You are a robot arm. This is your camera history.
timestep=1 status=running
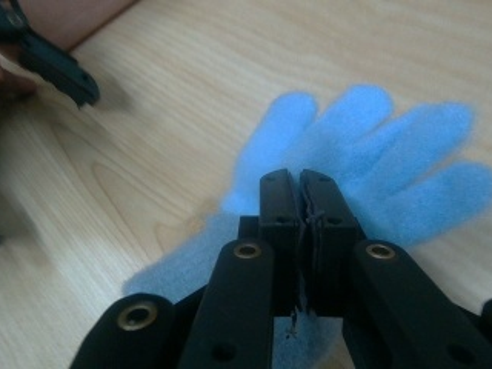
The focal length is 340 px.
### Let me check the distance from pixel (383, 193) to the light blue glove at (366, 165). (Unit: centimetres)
around 1.4 cm

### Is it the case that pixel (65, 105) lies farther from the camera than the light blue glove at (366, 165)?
yep

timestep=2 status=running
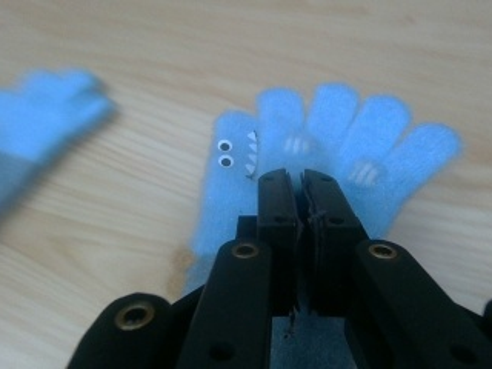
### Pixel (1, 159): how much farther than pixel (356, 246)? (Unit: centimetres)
around 10.6 cm

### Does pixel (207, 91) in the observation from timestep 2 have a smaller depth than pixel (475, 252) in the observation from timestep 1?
nope

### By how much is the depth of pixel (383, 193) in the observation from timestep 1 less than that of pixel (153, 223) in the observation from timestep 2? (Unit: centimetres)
5.9 cm

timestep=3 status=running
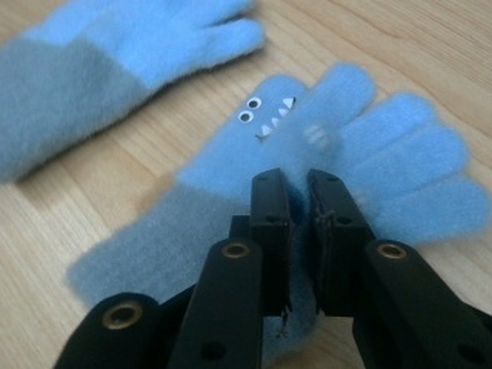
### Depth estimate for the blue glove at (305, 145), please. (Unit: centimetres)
around 10.3 cm

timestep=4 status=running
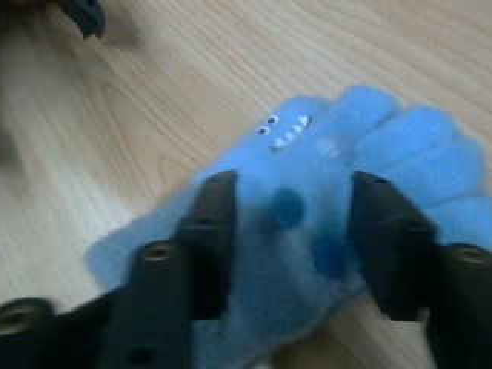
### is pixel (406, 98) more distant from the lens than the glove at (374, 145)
yep

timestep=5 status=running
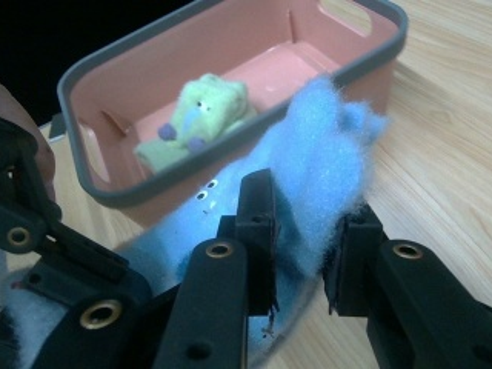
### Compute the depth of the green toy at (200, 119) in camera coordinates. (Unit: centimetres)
around 29.6 cm

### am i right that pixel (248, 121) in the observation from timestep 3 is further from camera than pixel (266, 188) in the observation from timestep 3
yep

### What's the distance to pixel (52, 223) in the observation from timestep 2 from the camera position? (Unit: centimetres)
around 17.4 cm

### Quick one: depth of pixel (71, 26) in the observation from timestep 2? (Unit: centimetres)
around 25.5 cm

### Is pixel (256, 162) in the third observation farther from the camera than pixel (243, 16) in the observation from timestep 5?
nope

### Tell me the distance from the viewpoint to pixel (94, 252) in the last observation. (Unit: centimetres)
around 9.8 cm

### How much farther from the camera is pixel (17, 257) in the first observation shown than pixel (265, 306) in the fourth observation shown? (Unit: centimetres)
8.7 cm

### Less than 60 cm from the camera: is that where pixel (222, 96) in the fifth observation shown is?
yep

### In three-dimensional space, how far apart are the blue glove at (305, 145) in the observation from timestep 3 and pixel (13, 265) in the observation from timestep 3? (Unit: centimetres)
around 10.5 cm

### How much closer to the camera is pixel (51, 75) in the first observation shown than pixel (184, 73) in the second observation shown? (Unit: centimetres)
4.5 cm

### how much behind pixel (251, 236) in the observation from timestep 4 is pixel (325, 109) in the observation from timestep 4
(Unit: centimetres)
around 2.4 cm

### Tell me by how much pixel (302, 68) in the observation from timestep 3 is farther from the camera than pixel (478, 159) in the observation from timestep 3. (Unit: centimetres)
around 2.2 cm

